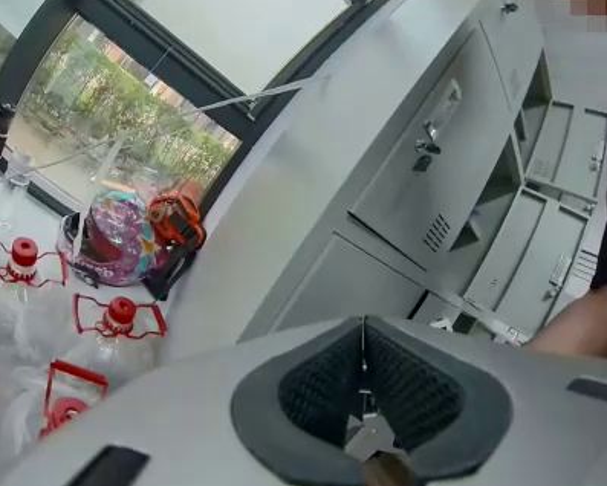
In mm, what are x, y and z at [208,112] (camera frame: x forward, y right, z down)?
(798, -382, -478)

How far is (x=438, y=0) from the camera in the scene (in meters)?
0.327

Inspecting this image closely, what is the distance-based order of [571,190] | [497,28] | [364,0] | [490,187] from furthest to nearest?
[364,0]
[490,187]
[571,190]
[497,28]

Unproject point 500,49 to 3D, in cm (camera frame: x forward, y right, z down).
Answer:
(27.1, 40.6, -42.0)

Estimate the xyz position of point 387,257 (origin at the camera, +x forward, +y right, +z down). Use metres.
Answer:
(0.354, 0.133, 0.026)

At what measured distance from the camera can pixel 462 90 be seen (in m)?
0.279

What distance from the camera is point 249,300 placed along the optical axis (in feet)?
1.062

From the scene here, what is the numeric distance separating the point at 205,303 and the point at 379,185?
391mm

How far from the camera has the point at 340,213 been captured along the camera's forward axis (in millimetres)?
287

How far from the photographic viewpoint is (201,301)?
19.00 inches

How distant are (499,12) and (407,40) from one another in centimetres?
24.2

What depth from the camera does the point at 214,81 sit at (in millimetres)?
720

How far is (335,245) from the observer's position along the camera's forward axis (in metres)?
0.302

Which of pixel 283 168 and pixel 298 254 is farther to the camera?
pixel 283 168

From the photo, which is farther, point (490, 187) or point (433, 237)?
point (490, 187)

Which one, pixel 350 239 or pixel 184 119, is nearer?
pixel 350 239

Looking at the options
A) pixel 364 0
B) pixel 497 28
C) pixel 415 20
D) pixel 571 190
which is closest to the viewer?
pixel 497 28

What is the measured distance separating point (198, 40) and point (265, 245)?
930 millimetres

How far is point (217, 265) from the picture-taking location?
0.496 metres

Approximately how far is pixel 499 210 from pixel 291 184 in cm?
69.3

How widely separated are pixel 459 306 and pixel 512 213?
357 mm

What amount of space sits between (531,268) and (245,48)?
1.310 metres

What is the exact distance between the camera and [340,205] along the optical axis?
283 millimetres
